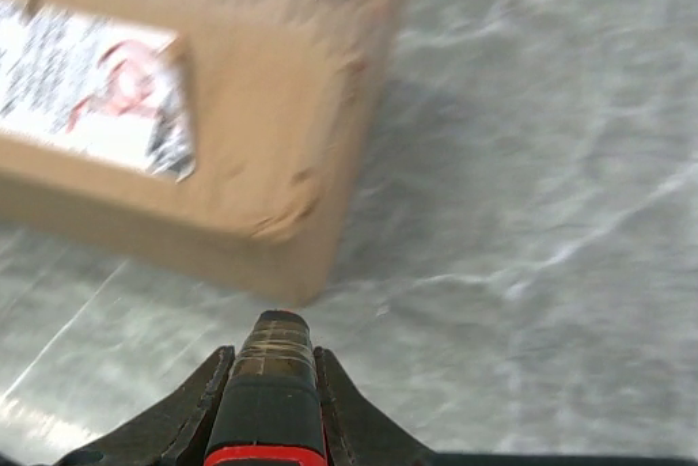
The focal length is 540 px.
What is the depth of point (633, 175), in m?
0.371
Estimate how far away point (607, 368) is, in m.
0.354
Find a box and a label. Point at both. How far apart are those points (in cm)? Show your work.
Box: at (274, 56), depth: about 19.3 cm
Label: at (60, 79), depth: about 19.6 cm
Gap in the image plane: about 8.0 cm
Depth gap = 19.6 - 19.3 = 0.3 cm
Straight-line distance = sqrt(gap in the image plane^2 + depth gap^2) = sqrt(8.0^2 + 0.3^2) = 8.0 cm
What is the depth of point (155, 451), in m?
0.080
